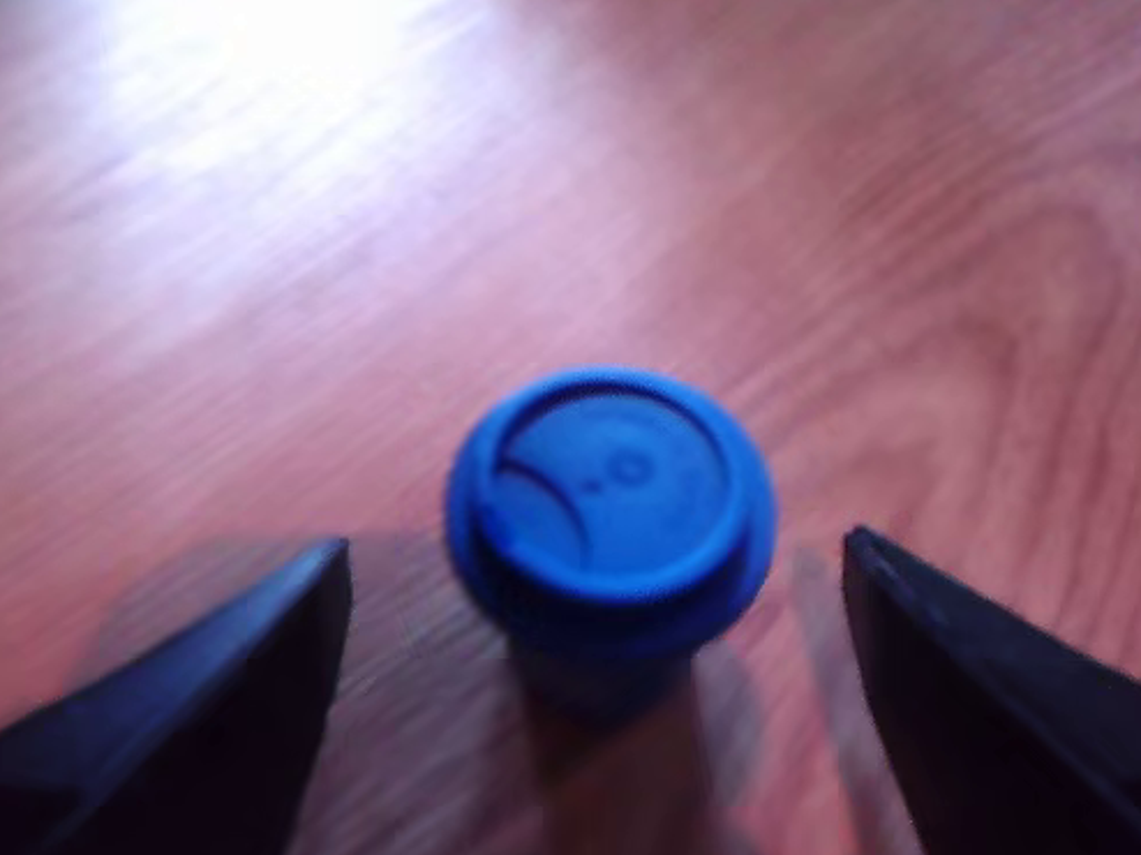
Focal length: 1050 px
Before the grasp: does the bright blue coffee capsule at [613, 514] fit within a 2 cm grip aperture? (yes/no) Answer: No.
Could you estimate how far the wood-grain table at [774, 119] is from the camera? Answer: About 21.5 cm.
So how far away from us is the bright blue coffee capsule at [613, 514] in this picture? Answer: Estimated at 10.9 cm.
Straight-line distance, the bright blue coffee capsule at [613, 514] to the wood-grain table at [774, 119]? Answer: Estimated: 12.9 cm.
